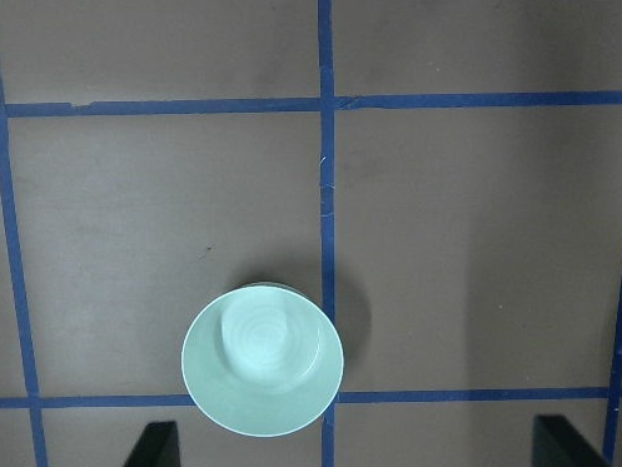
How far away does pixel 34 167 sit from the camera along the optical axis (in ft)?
1.416

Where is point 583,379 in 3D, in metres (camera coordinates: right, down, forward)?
(0.223, 0.120, 0.478)

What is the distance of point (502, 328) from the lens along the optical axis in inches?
18.36

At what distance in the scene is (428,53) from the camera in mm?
415

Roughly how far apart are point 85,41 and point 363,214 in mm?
237

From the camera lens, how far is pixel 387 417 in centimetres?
48.4

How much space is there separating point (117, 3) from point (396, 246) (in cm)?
26.9

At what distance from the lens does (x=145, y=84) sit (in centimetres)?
41.8

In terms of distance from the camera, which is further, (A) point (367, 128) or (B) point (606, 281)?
(B) point (606, 281)

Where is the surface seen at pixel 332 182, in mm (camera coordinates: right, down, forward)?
(16, -39, 437)

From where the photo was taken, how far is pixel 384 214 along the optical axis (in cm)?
44.3

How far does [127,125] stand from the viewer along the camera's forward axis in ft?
1.396

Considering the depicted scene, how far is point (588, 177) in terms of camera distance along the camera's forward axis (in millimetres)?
438

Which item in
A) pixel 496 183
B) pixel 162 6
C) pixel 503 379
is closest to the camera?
pixel 162 6

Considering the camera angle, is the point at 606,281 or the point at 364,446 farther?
the point at 364,446

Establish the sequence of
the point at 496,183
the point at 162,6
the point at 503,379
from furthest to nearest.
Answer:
the point at 503,379 → the point at 496,183 → the point at 162,6

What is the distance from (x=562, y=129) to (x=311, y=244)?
0.675 feet

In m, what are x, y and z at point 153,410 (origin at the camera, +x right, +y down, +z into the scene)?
(-0.130, 0.145, 0.480)

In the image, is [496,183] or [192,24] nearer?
[192,24]

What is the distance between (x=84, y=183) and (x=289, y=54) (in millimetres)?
181

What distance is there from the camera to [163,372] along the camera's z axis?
1.549ft

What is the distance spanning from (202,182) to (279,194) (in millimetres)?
59

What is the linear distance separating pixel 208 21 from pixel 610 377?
0.421 m
